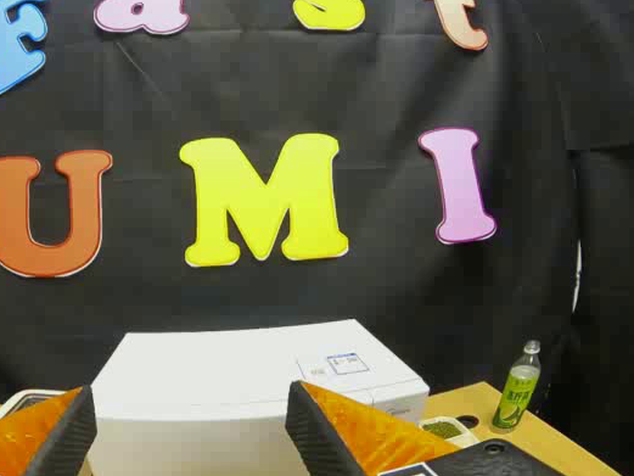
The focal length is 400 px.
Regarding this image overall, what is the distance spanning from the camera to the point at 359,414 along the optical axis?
125 mm

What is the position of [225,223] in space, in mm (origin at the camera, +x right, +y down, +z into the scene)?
(-178, -32, 747)

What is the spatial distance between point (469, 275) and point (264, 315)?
19.11 inches

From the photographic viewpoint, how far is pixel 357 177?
2.721 feet

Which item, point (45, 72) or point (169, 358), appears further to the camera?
point (45, 72)

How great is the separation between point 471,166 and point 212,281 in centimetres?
65.4

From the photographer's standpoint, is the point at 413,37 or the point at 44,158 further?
the point at 413,37

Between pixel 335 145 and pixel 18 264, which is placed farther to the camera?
pixel 335 145

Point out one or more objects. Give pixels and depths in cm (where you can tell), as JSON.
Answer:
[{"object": "microwave oven", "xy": [225, 425], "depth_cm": 33.4}, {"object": "green bottle", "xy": [517, 388]}]

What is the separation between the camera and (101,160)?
0.658 meters

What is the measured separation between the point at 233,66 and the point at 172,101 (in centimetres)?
16.1

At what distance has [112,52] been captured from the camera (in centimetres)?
65.0

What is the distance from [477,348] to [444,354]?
93 mm

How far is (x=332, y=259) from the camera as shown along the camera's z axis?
81.8cm

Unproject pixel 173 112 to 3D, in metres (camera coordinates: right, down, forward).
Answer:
(-0.277, -0.290, 0.705)

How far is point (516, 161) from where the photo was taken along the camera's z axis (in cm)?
87.6

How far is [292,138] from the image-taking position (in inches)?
30.86

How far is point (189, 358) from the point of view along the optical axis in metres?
0.464
